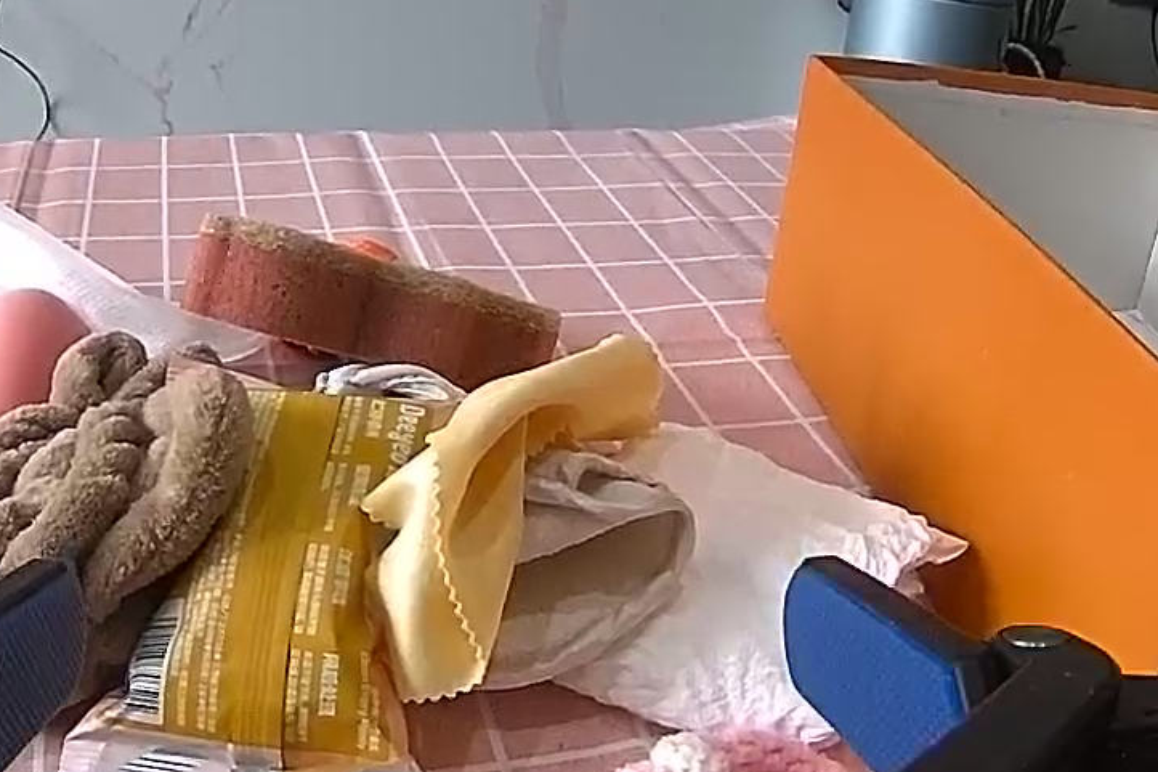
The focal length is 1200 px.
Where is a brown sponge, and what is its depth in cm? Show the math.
Position in the image: (364, 302)
Endpoints: (355, 360), (385, 257)
Span in the image = √((385 − 355)² + (360 − 257)²) = 107 px
Physical span ≈ 3.4 cm
Distance from the camera = focal length × physical span / span in the image = 1200 × 3.4 / 107 = 38.1 cm
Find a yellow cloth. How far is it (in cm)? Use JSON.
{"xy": [509, 487], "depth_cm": 29.8}
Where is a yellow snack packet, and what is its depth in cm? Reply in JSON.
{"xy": [268, 631], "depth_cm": 27.0}
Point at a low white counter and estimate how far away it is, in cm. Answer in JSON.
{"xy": [108, 21], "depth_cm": 156.9}
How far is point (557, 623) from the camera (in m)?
0.304
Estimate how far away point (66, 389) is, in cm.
34.1
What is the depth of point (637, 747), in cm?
29.2
